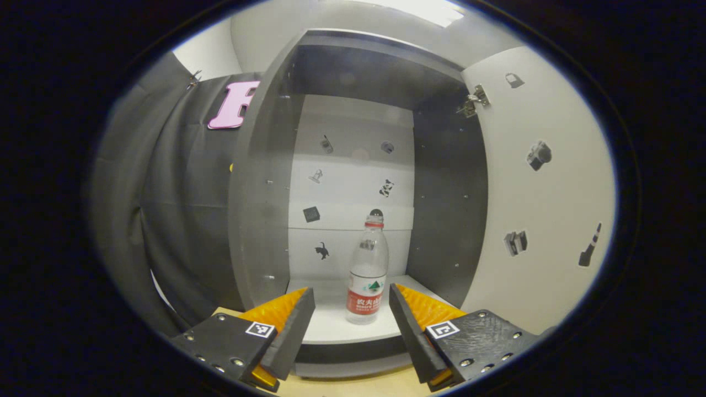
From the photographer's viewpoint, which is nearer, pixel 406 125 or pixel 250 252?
pixel 250 252

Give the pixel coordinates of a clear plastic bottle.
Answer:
[368, 273]

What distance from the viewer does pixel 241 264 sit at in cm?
14.1

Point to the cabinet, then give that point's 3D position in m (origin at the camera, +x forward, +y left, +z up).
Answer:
[259, 182], at (0.197, 0.116, 0.027)

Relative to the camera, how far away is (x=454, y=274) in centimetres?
31.7

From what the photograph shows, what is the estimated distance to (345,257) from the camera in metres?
0.489

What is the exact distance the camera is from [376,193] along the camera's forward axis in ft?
1.666

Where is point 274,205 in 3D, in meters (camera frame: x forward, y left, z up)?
(0.289, 0.138, -0.007)

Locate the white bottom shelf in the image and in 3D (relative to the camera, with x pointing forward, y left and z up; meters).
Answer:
(331,325), at (0.257, 0.041, -0.270)

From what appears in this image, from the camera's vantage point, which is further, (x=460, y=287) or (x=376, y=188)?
(x=376, y=188)

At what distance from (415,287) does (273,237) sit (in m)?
0.401

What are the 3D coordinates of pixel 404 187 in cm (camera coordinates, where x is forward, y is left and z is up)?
(52.8, -16.2, 4.9)

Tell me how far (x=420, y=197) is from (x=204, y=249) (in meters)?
0.817

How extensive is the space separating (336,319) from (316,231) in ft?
0.882

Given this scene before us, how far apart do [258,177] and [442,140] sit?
425 millimetres

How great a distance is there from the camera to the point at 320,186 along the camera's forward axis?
0.474 m

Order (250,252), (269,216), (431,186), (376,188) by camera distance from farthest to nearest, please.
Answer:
(376,188), (431,186), (269,216), (250,252)

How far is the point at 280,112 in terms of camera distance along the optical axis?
0.788ft

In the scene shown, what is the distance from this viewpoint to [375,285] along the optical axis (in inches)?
10.08

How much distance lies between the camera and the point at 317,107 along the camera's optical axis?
1.532 ft
